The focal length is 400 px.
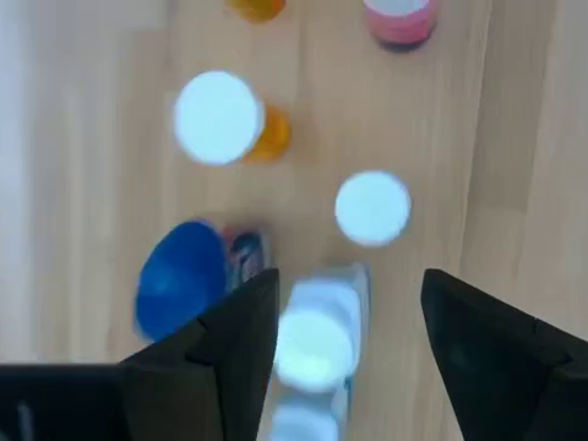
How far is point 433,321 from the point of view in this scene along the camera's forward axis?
9.3 cm

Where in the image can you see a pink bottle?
[399, 18]

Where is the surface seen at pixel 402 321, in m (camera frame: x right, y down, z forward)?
(0.070, 0.065, 0.250)

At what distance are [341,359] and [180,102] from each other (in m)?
0.146

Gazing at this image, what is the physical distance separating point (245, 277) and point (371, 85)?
0.453ft

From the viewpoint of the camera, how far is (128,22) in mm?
333

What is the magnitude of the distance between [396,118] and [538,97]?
103mm

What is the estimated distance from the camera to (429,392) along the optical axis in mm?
250

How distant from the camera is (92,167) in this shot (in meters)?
0.356

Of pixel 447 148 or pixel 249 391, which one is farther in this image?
pixel 447 148

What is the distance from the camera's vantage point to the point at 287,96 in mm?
257

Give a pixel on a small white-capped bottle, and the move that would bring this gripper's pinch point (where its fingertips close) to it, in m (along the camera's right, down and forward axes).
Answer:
(373, 207), offset (0.020, -0.026, 0.069)

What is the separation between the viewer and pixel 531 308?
266 mm

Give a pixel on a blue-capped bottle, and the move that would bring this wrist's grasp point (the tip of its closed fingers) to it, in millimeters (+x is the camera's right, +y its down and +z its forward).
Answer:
[179, 288], offset (-69, 11, 78)

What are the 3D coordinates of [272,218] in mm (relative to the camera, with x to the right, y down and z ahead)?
(-14, -1, 269)

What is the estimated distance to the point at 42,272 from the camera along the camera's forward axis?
0.383 m

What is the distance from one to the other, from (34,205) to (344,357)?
34.0cm

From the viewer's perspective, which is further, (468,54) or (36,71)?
(36,71)

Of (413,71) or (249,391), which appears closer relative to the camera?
(249,391)

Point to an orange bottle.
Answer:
[271, 132]

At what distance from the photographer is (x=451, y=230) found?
0.236 meters
